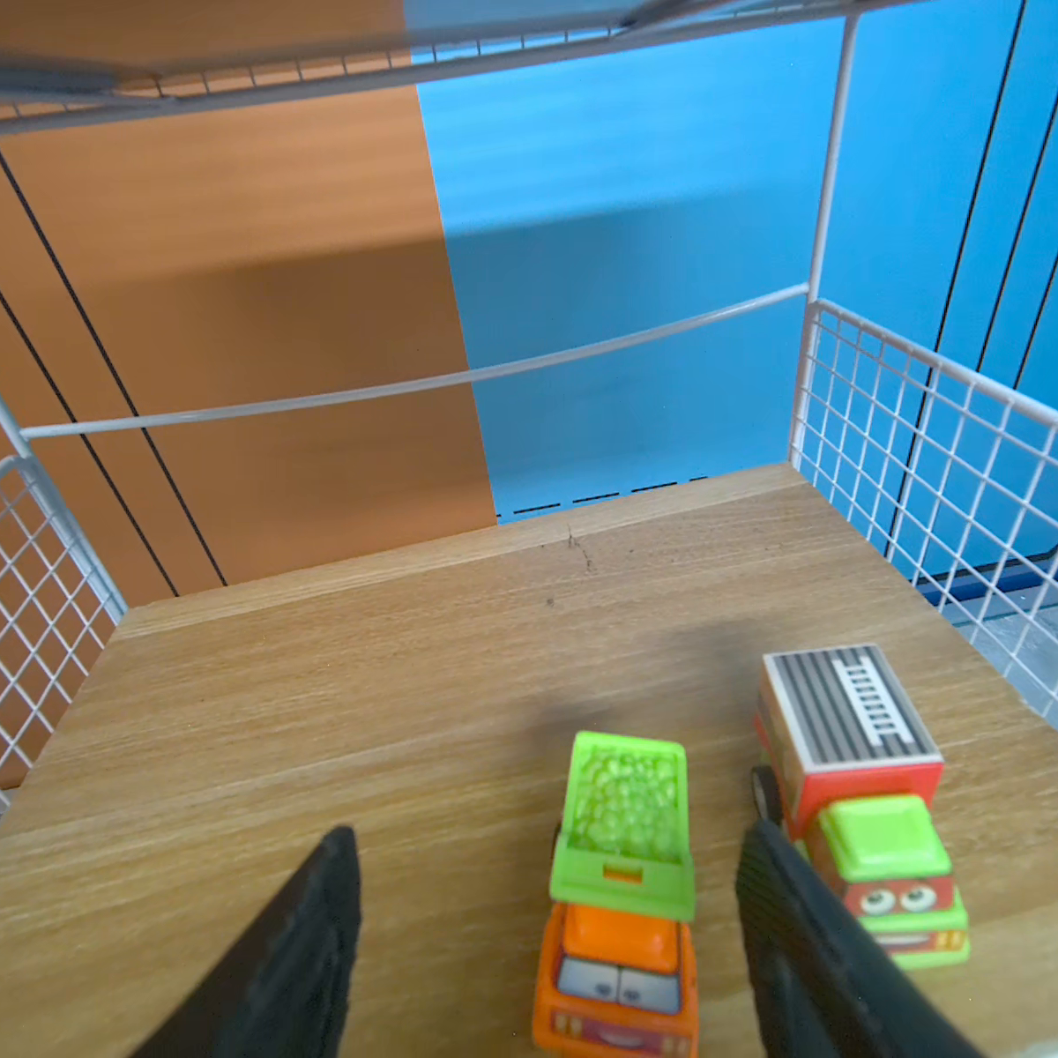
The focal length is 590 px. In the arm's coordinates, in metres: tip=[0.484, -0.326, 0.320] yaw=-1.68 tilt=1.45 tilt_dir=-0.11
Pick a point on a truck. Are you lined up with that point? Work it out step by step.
Truck: at (617, 960)
Spot straight below the gripper: (555, 924)
Gap right in the picture ≈ 0.011 m
Gap up in the picture ≈ -0.005 m
Picture right, in the arm's axes = (cos(yaw), sin(yaw)) = (cos(-1.68), sin(-1.68)) = (-0.109, -0.994)
Picture up, in the arm's axes = (-sin(yaw), cos(yaw)) = (0.994, -0.109)
Move = gap right × picture right + gap up × picture up = 0.011 × (-0.109, -0.994) + (-0.005) × (0.994, -0.109) = (-0.006, -0.010) m
Target = tip + move = (0.484, -0.326) + (-0.006, -0.010) = (0.478, -0.336) m
Length of the move = √((-0.006)² + (-0.010)²) = 0.012 m
Lined up (within 0.02 m)? 0.012 < 0.02, so yes
